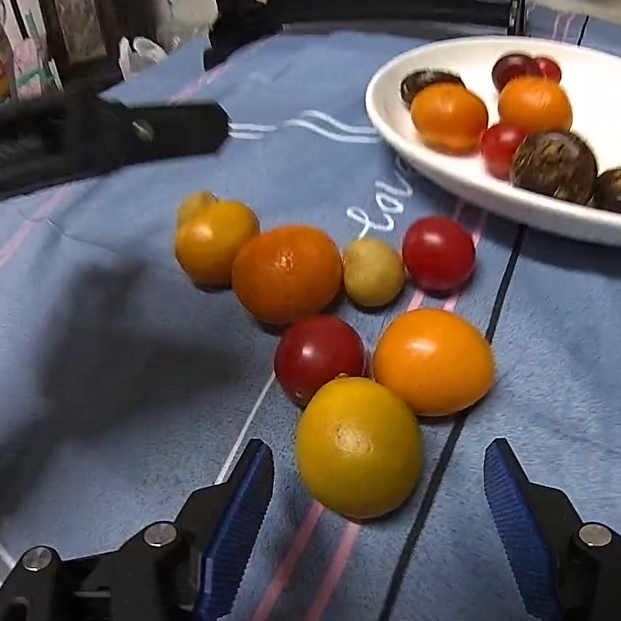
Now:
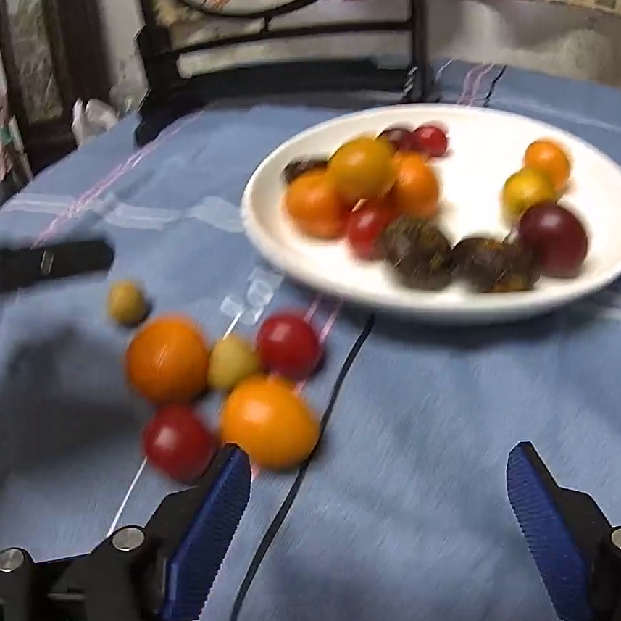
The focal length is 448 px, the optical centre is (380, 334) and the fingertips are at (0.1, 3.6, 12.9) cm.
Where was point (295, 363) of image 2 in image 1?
[450, 268]
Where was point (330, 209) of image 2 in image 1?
[466, 121]
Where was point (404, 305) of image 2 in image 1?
[563, 216]
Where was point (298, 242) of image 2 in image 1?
[430, 152]
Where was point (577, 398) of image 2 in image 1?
out of view
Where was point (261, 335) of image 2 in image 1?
[408, 237]
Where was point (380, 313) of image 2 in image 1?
[534, 226]
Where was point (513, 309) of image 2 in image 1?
out of view
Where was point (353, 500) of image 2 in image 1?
[533, 424]
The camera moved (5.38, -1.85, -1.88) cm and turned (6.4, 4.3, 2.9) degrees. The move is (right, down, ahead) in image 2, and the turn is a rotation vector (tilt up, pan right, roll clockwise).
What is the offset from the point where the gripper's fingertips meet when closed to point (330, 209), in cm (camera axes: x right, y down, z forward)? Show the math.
Same point in image 1: (466, 121)
Lens distortion: too large to triangulate
Estimated depth ≈ 25.0 cm
Right of the camera ≈ -2.9 cm
Down from the camera ≈ -7.2 cm
From the fingertips = (right, down, depth) - fingertips = (-2.9, -7.2, 25.0) - (0.1, 3.6, 12.9) = (-3.0, -10.8, 12.1) cm
Between the fingers? no
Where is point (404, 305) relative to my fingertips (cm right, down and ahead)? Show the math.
Same point in image 1: (563, 216)
Lens distortion: too large to triangulate
Estimated depth ≈ 18.7 cm
Right of the camera = (x - centre x) * depth / focal length = (404 - 380) * 18.7 / 448 = 1.0 cm
Down from the camera = (y - centre y) * depth / focal length = (305 - 334) * 18.7 / 448 = -1.2 cm
From the fingertips = (right, down, depth) - fingertips = (1.0, -1.2, 18.7) - (0.1, 3.6, 12.9) = (0.9, -4.8, 5.8) cm
Between the fingers? no
